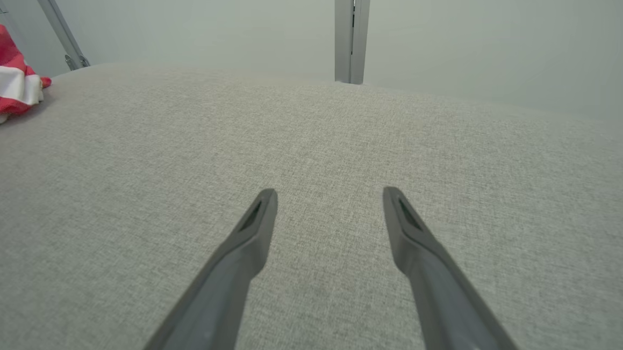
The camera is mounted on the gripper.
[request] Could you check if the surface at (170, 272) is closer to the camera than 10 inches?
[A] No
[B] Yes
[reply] [B]
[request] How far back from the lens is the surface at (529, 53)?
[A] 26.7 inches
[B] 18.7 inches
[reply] [B]
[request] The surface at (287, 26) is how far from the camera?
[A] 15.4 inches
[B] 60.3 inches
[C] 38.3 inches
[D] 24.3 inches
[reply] [D]
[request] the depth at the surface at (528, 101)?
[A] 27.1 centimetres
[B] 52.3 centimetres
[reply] [B]
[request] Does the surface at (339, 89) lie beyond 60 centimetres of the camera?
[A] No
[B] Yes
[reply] [A]
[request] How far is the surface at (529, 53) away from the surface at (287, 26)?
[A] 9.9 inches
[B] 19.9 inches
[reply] [B]
